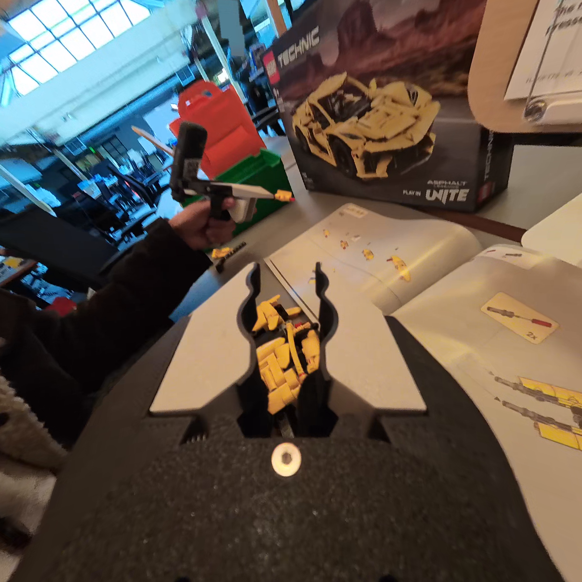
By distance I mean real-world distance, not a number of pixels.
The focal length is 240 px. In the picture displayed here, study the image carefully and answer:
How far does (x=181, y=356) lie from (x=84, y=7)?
7.21 m

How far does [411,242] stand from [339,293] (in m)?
0.22

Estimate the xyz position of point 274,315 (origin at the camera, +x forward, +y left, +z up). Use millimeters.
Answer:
(279, 19, -28)

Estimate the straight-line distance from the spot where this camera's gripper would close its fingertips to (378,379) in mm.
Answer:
95

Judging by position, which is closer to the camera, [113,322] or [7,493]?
[7,493]

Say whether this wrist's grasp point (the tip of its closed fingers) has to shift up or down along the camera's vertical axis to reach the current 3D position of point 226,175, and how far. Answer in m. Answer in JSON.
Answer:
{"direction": "up", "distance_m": 0.317}

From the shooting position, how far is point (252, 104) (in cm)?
368.9

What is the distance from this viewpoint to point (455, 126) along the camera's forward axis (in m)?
0.26

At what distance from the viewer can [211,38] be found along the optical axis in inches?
195.87

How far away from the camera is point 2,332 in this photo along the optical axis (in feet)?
1.02

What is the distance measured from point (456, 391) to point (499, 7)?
28.5 cm

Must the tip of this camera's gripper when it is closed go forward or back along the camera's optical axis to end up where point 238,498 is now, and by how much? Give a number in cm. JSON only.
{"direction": "back", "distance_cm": 10.8}

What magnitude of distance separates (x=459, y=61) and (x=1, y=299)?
0.61 m

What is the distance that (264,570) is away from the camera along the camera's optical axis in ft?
0.12

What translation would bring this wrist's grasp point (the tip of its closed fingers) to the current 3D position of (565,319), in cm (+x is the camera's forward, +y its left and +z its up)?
(2.9, -20.5, -3.6)

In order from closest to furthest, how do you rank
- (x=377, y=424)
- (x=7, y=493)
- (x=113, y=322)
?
(x=377, y=424) < (x=7, y=493) < (x=113, y=322)

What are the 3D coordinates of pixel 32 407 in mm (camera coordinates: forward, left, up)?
(309, 327, -147)

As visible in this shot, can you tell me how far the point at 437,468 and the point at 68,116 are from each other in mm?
7222

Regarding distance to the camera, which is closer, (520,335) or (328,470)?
(328,470)

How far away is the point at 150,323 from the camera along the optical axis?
1.385 feet

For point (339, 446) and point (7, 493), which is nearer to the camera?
point (339, 446)

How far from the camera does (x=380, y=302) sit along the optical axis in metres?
0.25

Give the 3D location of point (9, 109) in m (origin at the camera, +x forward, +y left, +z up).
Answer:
(4.324, 4.978, 3.207)

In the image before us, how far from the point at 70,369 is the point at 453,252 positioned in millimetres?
538

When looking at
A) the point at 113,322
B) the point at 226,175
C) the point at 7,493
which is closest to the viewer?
the point at 7,493

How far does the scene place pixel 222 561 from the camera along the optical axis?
3.8 centimetres

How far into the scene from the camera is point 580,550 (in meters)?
0.12
